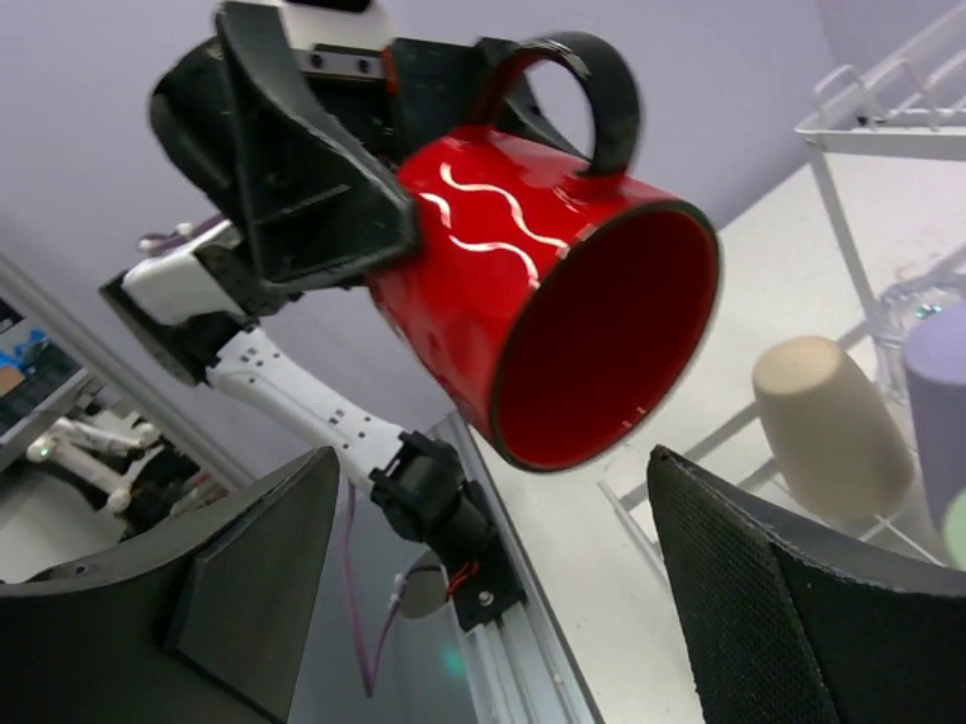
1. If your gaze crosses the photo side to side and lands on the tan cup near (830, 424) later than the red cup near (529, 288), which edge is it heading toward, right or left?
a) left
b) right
b
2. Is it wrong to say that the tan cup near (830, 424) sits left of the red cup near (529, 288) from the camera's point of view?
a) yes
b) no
a
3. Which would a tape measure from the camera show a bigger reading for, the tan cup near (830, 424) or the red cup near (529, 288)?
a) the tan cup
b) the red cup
a
